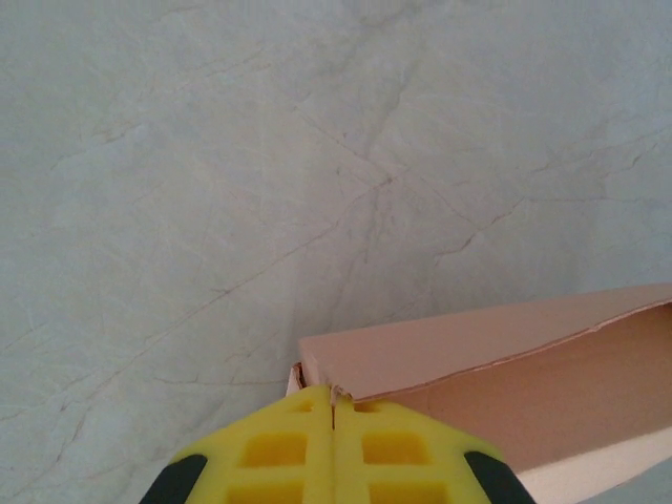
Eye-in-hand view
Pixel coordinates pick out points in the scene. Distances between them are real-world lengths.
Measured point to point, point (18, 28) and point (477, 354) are 209mm apart.
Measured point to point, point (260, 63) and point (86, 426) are 173mm apart.
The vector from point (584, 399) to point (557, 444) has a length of 16mm.
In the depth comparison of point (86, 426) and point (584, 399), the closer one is point (584, 399).
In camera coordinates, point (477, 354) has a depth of 96mm.
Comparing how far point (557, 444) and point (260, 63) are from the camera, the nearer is point (557, 444).
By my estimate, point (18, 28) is 166mm from the camera.
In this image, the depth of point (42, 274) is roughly 161mm.
